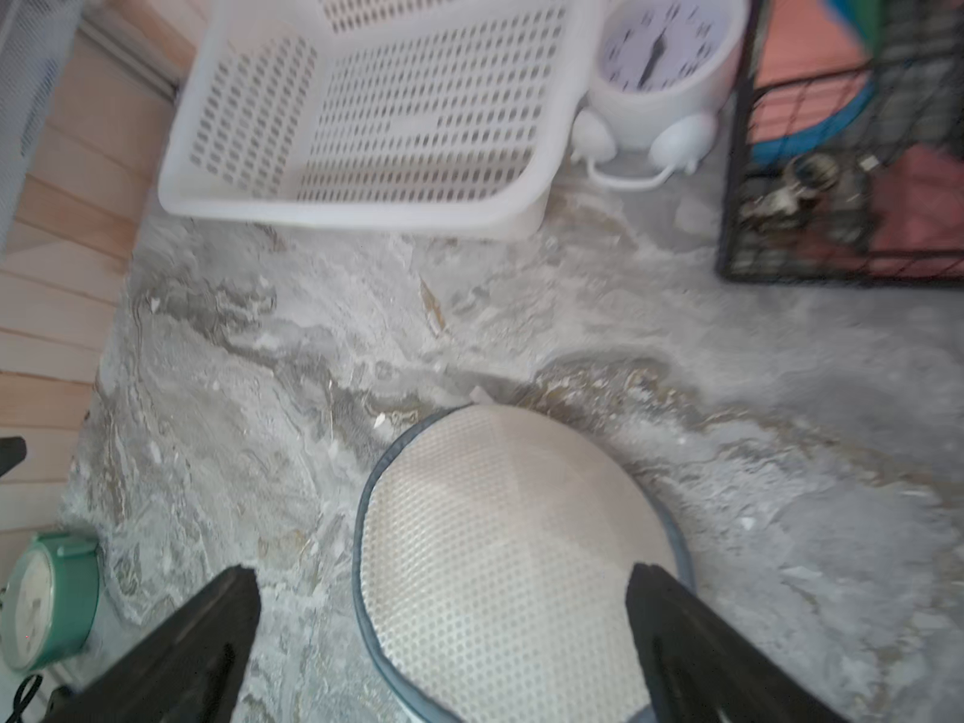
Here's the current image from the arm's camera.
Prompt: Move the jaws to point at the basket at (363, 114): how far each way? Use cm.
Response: 8.5 centimeters left and 10.9 centimeters up

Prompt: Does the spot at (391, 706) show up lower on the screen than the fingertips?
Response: yes

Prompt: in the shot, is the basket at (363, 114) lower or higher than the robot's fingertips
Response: higher

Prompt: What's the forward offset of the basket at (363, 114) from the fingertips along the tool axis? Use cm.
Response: around 39.0 centimeters

